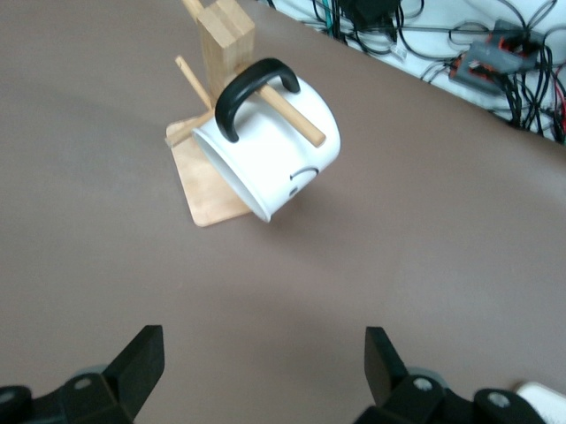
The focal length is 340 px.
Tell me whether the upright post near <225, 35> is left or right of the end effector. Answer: left
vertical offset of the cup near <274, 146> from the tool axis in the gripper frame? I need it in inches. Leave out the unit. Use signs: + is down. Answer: -4.1
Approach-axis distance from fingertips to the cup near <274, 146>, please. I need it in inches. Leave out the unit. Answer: 3.5
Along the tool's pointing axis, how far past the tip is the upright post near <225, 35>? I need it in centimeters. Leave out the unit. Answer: 4.7
